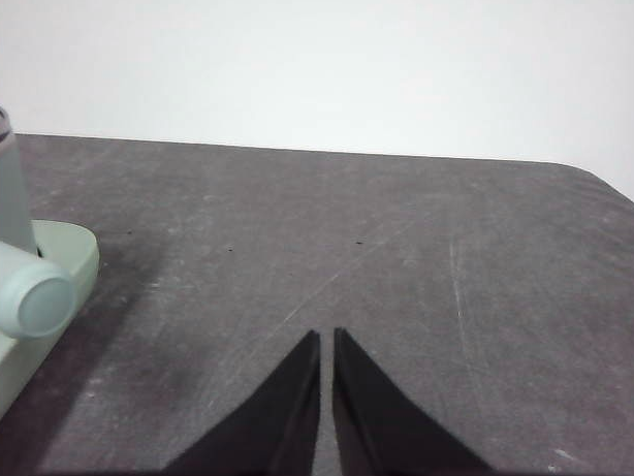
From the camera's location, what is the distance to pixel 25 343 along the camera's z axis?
248mm

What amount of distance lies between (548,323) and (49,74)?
702mm

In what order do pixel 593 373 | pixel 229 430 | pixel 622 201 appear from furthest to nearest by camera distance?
pixel 622 201
pixel 593 373
pixel 229 430

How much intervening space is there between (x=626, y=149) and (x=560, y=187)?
16.2 cm

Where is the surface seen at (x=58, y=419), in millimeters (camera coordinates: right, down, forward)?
(-145, 102, 265)

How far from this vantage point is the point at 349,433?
0.095 meters

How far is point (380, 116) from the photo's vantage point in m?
0.688

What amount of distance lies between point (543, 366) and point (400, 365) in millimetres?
101

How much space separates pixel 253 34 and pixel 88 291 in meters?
0.454

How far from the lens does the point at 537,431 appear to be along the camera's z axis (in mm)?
275

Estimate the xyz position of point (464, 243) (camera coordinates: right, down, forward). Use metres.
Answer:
(0.151, 0.005, 0.477)

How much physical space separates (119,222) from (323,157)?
0.316 metres

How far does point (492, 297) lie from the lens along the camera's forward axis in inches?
15.45

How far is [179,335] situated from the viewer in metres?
0.332

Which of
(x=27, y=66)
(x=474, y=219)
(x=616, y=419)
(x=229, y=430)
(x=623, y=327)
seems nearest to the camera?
(x=229, y=430)

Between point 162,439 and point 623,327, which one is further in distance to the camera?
point 623,327

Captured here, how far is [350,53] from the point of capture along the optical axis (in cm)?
65.0

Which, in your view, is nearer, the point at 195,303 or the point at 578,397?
the point at 578,397

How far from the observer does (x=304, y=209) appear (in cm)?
52.5

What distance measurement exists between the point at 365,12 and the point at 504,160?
305mm

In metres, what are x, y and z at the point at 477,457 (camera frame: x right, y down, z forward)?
(0.024, 0.033, 0.069)

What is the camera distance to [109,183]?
1.812 feet

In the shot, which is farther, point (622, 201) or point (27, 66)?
point (27, 66)
